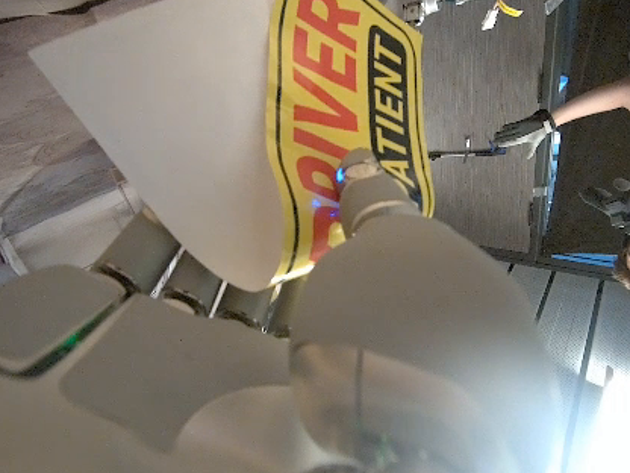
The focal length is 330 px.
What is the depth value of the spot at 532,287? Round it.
75 in.

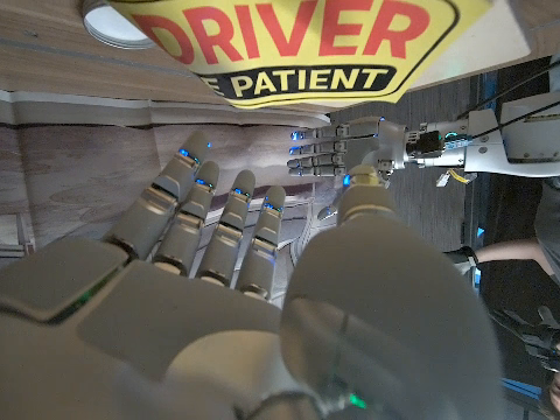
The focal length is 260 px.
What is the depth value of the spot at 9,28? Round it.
10 in.

